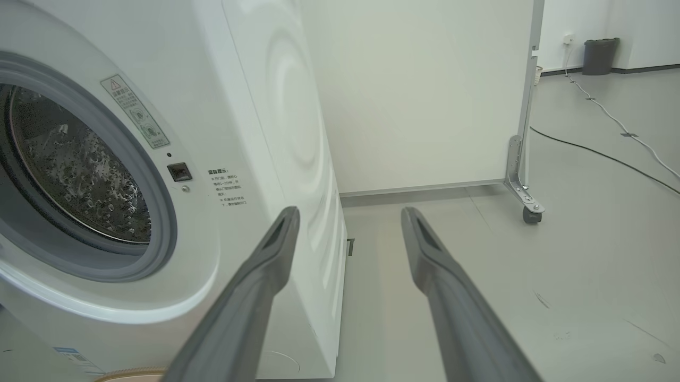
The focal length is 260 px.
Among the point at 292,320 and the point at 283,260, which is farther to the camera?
the point at 292,320

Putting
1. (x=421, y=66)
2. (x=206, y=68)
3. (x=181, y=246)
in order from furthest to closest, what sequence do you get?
(x=421, y=66) > (x=181, y=246) > (x=206, y=68)

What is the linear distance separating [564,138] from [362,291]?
1.24 metres

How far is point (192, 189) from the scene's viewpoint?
0.29 meters

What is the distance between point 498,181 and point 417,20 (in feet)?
1.85

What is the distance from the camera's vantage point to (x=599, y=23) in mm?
2063

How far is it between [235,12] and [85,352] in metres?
0.65

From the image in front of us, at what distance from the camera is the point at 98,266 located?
0.38m

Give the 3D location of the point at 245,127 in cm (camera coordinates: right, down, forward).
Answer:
(-9.2, -6.0, 24.8)

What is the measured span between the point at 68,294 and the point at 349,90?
744 mm

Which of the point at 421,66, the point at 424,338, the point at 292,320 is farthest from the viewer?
the point at 421,66

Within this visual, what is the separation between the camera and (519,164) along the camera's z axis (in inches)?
32.35

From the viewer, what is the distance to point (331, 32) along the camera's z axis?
2.191ft

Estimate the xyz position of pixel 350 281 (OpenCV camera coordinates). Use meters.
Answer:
(0.024, 0.242, 0.684)

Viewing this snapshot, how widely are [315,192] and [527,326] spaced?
1.632ft

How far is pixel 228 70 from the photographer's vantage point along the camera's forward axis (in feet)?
0.74

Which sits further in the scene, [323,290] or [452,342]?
[323,290]

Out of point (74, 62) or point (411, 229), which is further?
point (74, 62)

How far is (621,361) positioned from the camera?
41.4cm

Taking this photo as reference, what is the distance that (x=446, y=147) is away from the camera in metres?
0.81

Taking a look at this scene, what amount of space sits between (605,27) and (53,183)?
11.187 feet

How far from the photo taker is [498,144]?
794 millimetres

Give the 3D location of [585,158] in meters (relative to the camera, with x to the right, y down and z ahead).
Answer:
(0.969, -0.126, 1.001)
